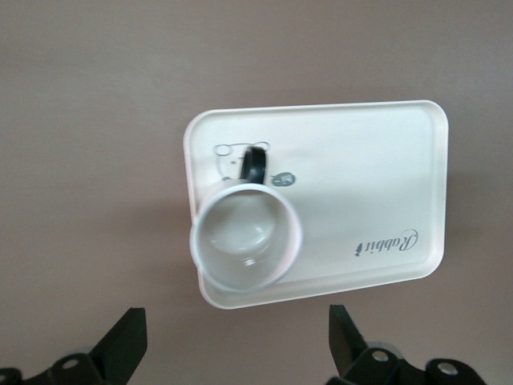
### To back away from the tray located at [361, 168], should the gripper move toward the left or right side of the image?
Left

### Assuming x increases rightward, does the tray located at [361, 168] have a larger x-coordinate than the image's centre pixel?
Yes

